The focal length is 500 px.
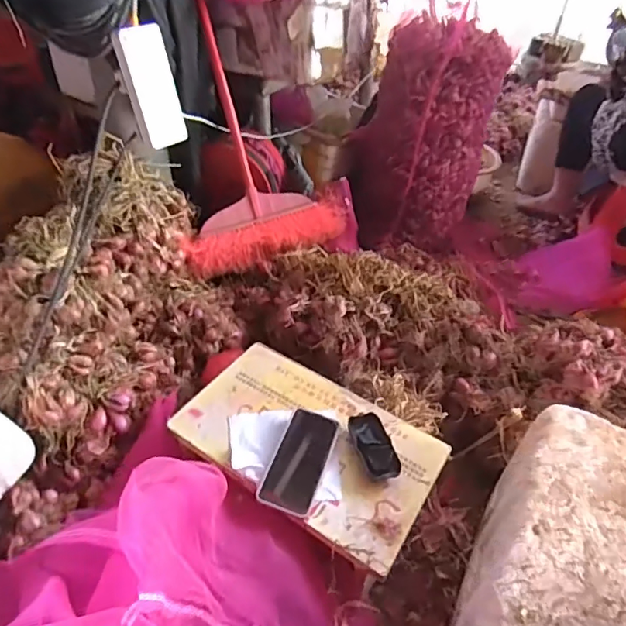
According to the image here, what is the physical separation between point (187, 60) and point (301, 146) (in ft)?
1.435

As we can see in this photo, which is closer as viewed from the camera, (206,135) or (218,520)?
(218,520)

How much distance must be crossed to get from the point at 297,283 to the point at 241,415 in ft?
1.094

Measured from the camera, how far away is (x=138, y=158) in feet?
3.494

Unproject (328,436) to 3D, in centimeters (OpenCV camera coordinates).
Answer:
(2.4, 19.0, 77.1)

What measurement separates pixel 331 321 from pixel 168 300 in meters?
0.331

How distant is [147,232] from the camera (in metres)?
1.036

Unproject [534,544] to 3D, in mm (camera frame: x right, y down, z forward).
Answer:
(241, 252, 545)

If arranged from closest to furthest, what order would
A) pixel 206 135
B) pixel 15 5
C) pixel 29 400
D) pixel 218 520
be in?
1. pixel 218 520
2. pixel 29 400
3. pixel 15 5
4. pixel 206 135

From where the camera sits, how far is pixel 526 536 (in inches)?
21.79

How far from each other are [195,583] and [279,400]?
0.329m

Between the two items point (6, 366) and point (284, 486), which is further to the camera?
point (6, 366)

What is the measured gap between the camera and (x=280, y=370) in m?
0.878

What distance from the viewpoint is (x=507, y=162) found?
7.462 ft

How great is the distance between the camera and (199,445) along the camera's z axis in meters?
0.765

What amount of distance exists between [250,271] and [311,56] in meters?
0.497

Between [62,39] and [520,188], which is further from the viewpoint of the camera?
[520,188]

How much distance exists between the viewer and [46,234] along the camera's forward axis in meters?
0.903

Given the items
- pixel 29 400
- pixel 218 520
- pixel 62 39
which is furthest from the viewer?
pixel 62 39

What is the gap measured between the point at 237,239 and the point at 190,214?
118 mm

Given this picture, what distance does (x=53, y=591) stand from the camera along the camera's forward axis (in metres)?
0.542

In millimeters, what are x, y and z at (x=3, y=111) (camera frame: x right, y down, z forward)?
(-1223, -794, 1979)

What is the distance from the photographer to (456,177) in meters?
1.396
